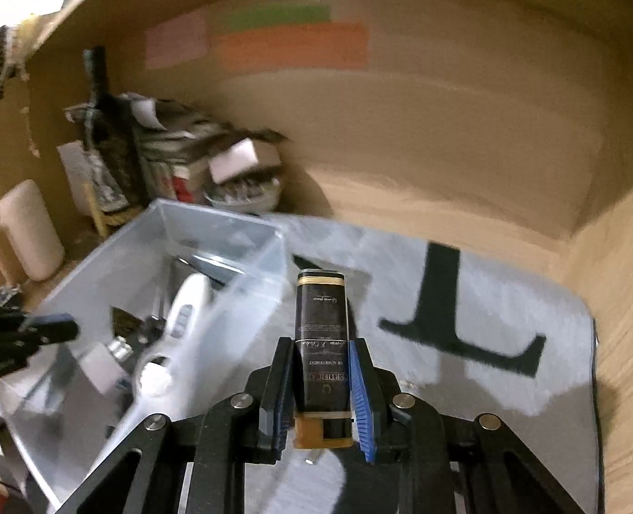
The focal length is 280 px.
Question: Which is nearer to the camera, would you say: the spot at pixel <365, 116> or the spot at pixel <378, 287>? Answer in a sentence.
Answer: The nearer to the camera, of the spot at pixel <365, 116> and the spot at pixel <378, 287>, is the spot at pixel <378, 287>.

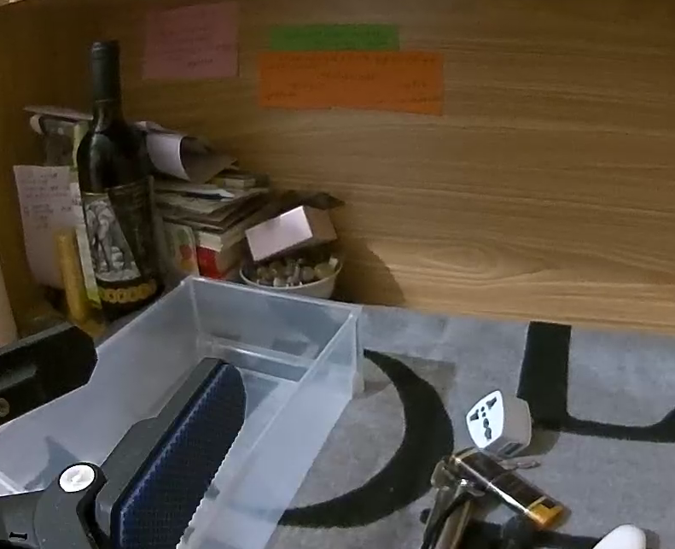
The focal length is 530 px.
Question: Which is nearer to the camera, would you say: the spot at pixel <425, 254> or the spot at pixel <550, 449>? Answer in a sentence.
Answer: The nearer to the camera, of the spot at pixel <425, 254> and the spot at pixel <550, 449>, is the spot at pixel <550, 449>.

